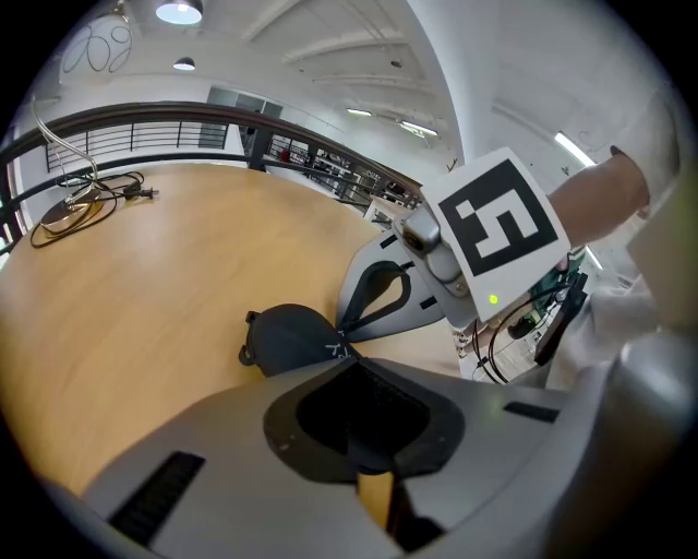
From the viewpoint of this photo, the case near x=286, y=336 is 11.6 cm away.
The range from the camera to the spot at x=209, y=369 is 10.3 cm.
The distance separating the spot at x=455, y=292 and the spot at x=209, y=369 is roughly 20.9 cm.
From the viewpoint of this photo, the spot at x=453, y=182 is 8.5 cm away.
